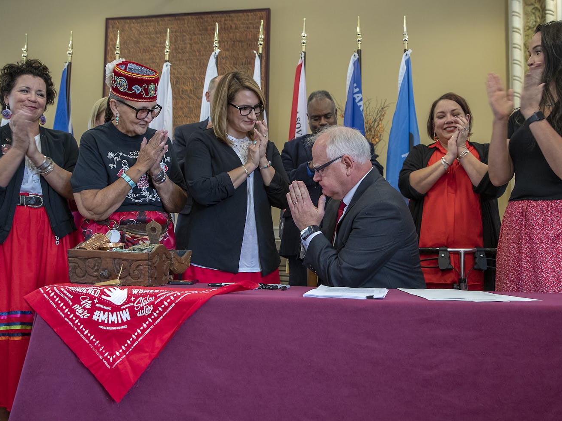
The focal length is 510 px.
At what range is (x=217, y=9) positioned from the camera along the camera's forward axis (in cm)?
571

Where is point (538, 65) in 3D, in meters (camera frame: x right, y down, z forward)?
(1.10, -0.62, 2.21)

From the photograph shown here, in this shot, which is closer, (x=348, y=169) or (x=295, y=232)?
(x=348, y=169)

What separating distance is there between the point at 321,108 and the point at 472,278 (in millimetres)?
1459

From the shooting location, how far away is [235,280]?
2.42 m

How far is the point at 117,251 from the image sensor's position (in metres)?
1.78

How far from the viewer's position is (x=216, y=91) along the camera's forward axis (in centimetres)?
263

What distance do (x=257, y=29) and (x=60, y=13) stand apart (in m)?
2.45

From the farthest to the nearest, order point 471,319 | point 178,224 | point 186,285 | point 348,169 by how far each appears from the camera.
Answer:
point 178,224 → point 348,169 → point 186,285 → point 471,319

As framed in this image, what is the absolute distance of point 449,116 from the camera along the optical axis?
3057mm

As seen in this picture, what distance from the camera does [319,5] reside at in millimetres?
5507

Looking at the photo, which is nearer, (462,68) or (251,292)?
(251,292)

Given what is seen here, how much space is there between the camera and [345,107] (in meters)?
4.60

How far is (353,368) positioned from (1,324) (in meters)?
1.60

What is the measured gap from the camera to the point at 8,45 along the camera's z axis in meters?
6.20

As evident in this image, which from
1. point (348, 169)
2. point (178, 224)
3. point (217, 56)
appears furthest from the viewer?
point (217, 56)

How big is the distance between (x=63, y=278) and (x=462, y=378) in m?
1.80

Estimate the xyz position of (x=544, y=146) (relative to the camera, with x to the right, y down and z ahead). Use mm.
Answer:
(1034, -252, 2020)

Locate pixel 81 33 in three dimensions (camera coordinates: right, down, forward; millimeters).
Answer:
(-2324, -2064, 5999)

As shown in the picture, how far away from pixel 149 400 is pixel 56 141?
4.98ft

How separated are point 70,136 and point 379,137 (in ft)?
11.1

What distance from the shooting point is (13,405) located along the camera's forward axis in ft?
5.04

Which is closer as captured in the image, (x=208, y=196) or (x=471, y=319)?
(x=471, y=319)
